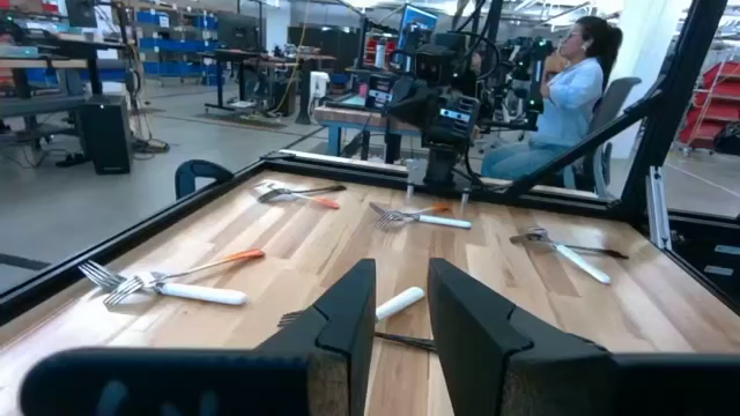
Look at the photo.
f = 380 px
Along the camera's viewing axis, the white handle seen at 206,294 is 37.6 centimetres out.
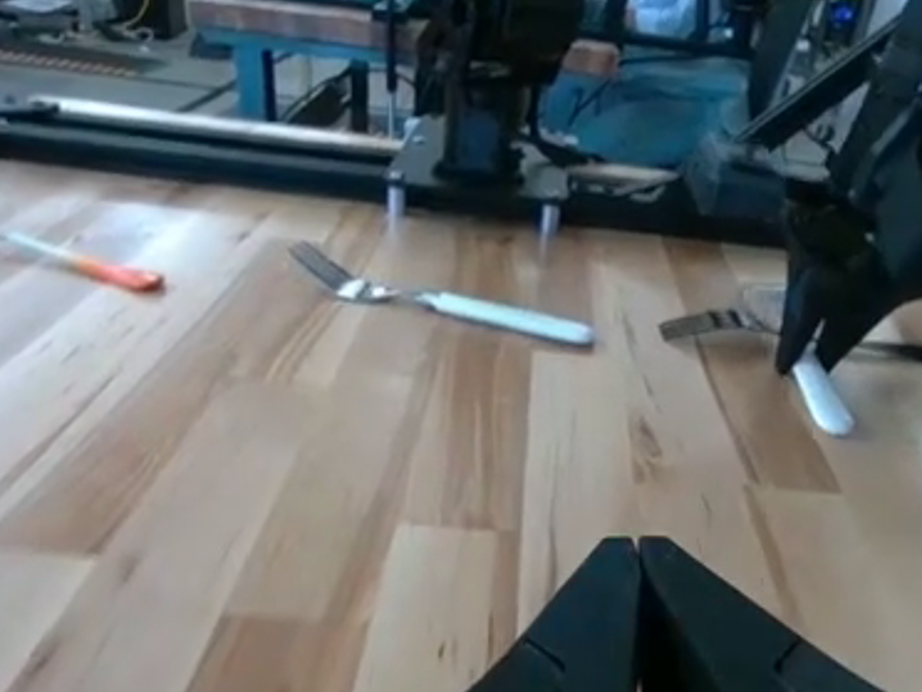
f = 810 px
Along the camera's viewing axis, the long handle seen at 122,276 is 41.7 centimetres out.
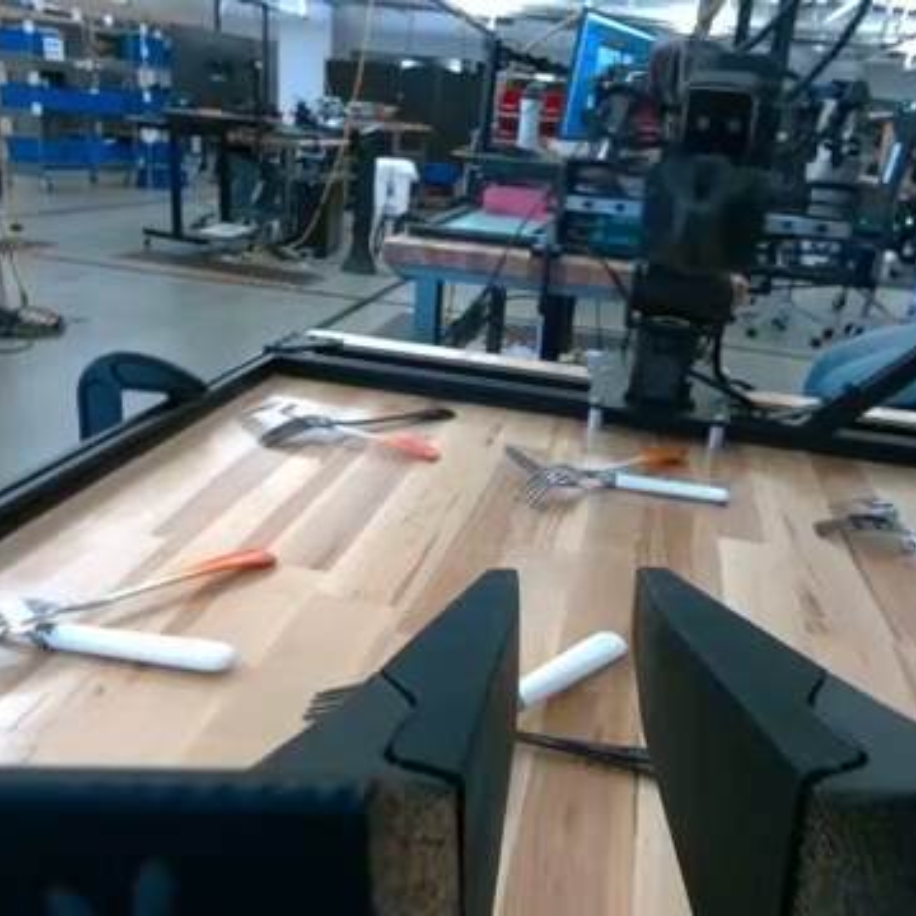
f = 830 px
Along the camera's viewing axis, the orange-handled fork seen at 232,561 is 45.5 centimetres out.
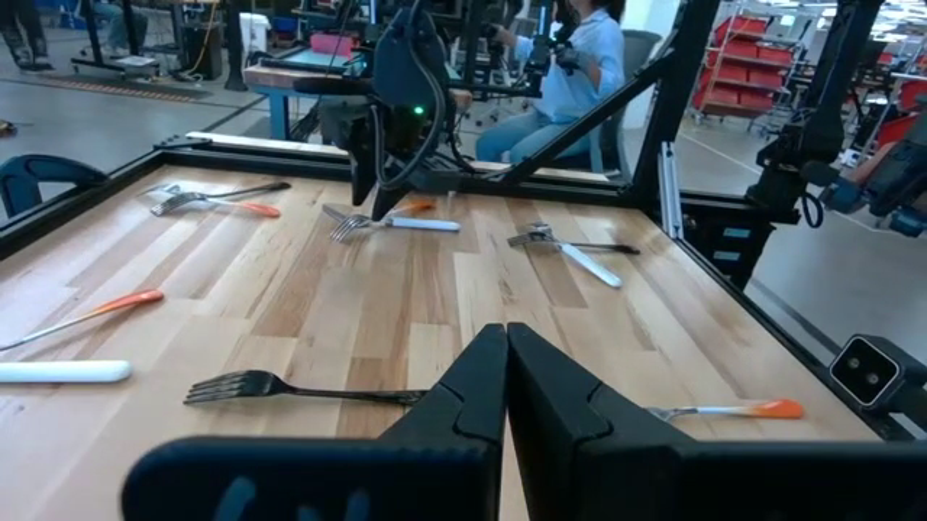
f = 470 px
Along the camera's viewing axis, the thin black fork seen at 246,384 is 31.4 centimetres out.
